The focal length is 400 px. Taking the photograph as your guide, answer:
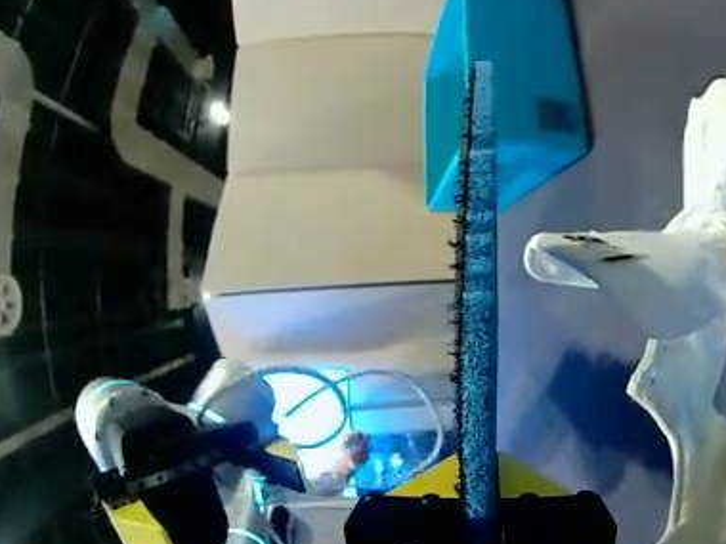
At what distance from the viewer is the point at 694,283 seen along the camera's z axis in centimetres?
10.6

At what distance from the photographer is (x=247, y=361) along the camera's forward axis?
83.07 inches

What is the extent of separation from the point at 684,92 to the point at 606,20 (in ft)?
0.53

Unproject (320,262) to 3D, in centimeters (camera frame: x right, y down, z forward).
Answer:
(-20.9, -4.7, 193.9)

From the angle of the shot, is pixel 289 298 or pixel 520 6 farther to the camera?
pixel 289 298

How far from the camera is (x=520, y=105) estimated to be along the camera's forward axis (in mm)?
386

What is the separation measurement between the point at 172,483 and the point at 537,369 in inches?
20.75

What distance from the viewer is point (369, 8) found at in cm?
193.5

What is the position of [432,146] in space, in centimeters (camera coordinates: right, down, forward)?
(12.6, -24.9, 75.7)

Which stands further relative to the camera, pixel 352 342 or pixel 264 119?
pixel 264 119

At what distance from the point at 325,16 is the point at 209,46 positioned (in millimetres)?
3422

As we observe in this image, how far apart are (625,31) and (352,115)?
1992 millimetres

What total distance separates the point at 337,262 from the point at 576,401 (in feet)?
5.13

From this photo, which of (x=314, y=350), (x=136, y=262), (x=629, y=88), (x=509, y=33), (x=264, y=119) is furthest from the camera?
(x=136, y=262)

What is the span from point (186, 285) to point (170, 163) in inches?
63.30

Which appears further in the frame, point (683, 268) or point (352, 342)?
point (352, 342)

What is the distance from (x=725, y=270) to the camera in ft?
0.35

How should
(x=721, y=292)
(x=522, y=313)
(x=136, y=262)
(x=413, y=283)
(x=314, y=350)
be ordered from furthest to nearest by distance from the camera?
(x=136, y=262)
(x=314, y=350)
(x=413, y=283)
(x=522, y=313)
(x=721, y=292)

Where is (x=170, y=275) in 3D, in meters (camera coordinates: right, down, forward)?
(-2.618, -0.004, 4.987)

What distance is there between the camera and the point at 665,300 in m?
0.10

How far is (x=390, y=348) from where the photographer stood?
6.569ft

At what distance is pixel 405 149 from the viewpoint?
2.14m

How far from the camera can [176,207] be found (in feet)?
16.14
